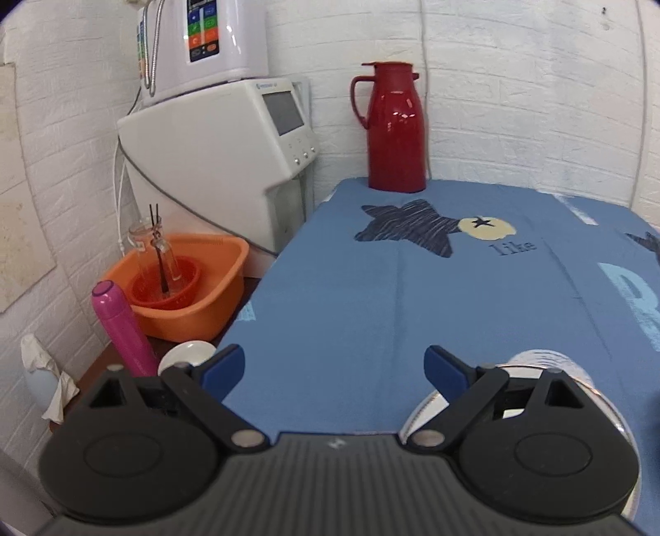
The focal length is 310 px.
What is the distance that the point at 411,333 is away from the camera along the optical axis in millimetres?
299

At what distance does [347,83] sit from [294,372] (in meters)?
0.674

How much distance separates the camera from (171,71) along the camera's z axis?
485 mm

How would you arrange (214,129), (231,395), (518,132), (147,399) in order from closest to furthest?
(147,399) → (231,395) → (214,129) → (518,132)

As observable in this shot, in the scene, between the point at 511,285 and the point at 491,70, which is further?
the point at 491,70

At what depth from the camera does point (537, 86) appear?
1.745 feet

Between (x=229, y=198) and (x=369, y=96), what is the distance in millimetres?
400

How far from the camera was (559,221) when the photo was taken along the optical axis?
0.502 metres

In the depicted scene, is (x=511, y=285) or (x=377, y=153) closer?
(x=511, y=285)

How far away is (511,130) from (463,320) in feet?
1.934

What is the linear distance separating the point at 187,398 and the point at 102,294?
448 mm

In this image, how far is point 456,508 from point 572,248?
53.5cm

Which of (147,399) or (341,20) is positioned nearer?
(147,399)

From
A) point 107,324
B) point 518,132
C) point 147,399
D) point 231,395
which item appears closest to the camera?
point 147,399

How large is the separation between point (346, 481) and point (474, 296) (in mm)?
330

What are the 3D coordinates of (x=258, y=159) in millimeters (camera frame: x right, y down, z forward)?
(-164, -225, 557)

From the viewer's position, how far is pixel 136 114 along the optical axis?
52.8 centimetres

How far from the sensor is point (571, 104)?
0.524 metres

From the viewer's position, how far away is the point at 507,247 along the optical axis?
16.80 inches

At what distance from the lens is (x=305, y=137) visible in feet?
2.195

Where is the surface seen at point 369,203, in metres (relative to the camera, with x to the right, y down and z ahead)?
(0.055, -0.141, 0.602)

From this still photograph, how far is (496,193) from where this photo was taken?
0.637 meters

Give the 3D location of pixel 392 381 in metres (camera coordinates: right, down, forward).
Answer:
(0.044, 0.093, 0.252)
